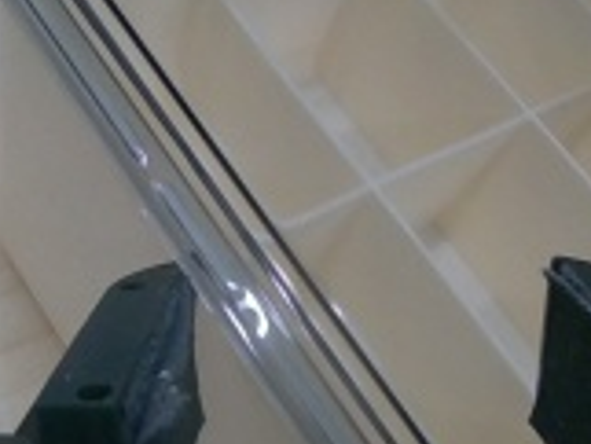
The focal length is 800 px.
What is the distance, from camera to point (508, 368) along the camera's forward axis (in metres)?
0.151

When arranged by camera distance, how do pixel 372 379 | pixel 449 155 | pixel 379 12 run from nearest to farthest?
pixel 372 379 → pixel 449 155 → pixel 379 12

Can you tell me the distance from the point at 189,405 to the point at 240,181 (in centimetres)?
3.4

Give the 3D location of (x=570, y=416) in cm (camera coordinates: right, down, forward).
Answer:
(3.2, 2.3, 9.1)

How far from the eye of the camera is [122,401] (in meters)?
0.068

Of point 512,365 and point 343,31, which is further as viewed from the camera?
point 343,31

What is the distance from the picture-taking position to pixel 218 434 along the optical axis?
113 millimetres

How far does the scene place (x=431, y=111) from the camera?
21.6 cm

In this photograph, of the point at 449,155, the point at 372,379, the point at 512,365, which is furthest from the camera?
the point at 449,155

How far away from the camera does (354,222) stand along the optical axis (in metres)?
0.167

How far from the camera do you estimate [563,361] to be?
0.304 ft

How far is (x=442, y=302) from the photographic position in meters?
0.159

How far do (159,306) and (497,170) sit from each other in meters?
0.134

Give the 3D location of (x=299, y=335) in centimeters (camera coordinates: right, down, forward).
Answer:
(0.0, 1.4, 9.9)

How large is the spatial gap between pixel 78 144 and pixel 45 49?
0.016 m

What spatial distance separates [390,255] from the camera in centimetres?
16.4

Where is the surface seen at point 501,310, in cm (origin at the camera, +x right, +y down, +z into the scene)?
(5.7, 2.5, 22.0)

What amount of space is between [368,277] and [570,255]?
61 mm

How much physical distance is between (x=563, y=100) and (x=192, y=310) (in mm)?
143

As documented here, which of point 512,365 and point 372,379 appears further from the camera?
point 512,365

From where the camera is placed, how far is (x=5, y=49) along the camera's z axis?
132 millimetres

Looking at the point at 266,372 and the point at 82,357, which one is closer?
the point at 82,357

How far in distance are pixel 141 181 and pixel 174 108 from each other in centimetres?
1.2
